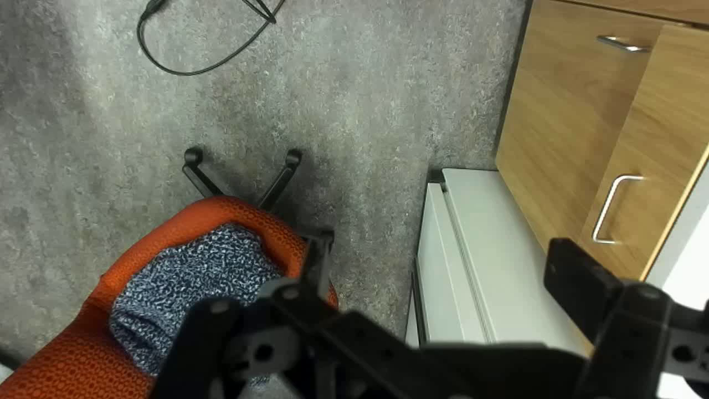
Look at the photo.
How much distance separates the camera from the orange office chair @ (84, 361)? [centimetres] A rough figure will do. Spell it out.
ninety-four centimetres
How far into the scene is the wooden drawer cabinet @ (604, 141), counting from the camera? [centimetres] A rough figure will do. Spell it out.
sixty-four centimetres
